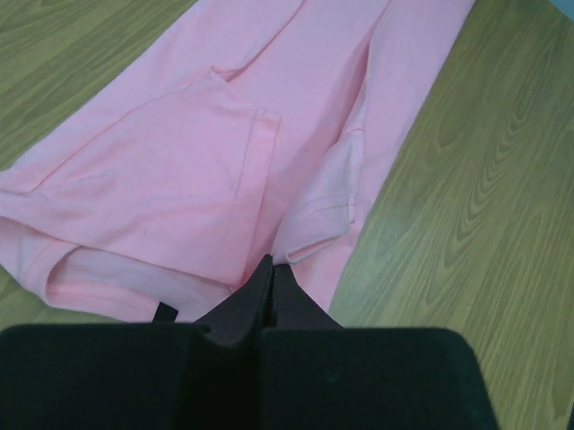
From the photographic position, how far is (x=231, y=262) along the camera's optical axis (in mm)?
291

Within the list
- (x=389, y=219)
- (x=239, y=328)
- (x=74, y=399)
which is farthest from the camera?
(x=389, y=219)

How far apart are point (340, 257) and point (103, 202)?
0.21 metres

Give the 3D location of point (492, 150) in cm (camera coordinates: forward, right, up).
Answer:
(41.7, 24.4, 8.3)

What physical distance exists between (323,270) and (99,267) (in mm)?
183

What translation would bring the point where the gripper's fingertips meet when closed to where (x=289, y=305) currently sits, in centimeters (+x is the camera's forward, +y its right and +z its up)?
(-5.9, 0.6, -0.6)

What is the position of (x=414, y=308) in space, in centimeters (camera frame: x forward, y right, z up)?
(33.2, 11.9, -8.4)

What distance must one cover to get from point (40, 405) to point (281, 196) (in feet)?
0.96

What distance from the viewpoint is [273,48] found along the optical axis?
369 millimetres

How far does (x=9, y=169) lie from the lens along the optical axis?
261 millimetres

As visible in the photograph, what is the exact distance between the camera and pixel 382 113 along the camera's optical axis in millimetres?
382

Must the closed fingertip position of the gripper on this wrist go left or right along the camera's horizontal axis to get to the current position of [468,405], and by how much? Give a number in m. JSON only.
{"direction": "right", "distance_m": 0.021}

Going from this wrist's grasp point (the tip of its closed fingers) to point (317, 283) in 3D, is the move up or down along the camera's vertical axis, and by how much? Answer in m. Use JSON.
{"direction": "down", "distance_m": 0.040}

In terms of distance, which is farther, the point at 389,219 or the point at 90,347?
the point at 389,219

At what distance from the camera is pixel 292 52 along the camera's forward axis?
37.4cm

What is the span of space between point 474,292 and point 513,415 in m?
0.12

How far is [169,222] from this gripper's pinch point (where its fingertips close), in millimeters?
167

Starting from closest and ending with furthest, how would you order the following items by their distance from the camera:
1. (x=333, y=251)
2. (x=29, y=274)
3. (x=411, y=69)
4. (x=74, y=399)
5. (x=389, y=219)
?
(x=74, y=399), (x=29, y=274), (x=333, y=251), (x=389, y=219), (x=411, y=69)

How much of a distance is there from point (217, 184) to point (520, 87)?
1.407 ft

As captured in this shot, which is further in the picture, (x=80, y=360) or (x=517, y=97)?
(x=517, y=97)

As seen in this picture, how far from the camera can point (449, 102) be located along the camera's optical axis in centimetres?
42.0

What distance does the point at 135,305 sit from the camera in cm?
26.5

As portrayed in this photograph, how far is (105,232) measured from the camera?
0.27m

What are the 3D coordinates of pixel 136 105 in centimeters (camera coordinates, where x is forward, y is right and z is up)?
(30.7, -13.4, 10.1)

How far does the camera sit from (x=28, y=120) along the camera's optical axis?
0.28 m

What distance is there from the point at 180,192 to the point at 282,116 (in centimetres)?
12.5
